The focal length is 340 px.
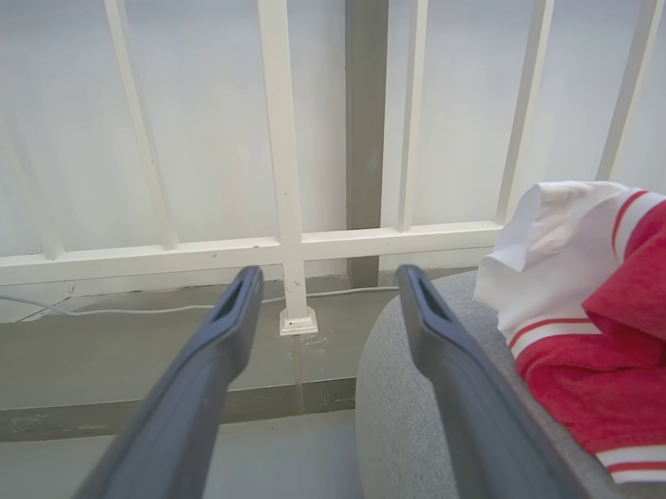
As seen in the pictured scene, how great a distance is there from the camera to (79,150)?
702 mm

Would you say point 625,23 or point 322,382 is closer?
point 322,382

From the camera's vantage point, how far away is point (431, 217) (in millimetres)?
885

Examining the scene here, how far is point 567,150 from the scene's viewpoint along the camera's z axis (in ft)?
2.83

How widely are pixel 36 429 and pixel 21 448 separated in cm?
4.5

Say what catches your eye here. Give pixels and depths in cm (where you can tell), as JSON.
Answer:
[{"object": "white railing", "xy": [284, 172], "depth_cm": 53.6}, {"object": "thin cable", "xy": [116, 311]}]

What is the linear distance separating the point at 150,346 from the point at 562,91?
1054 millimetres

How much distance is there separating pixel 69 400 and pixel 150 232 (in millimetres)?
407

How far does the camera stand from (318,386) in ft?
1.79

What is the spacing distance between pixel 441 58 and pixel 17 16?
0.85 metres

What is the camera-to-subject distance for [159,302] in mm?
770

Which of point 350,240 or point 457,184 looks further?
point 457,184

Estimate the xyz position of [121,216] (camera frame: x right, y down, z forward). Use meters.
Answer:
(-0.500, -0.078, 0.775)

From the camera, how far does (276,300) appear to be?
2.474ft

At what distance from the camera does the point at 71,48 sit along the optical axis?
62.2cm

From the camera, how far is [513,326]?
21.0 centimetres

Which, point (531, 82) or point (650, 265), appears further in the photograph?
point (531, 82)

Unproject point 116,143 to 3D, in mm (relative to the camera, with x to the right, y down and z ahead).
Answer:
(-472, -231, 709)
